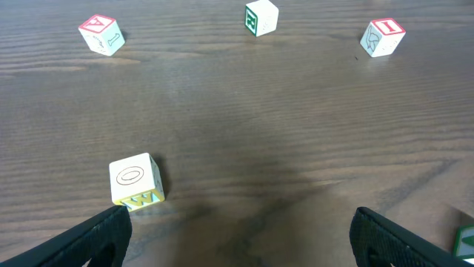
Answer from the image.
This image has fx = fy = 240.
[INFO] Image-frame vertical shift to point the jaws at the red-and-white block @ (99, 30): Up.
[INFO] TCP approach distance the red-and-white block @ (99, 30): 0.214 m.
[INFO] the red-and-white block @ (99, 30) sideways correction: Left 0.153 m.
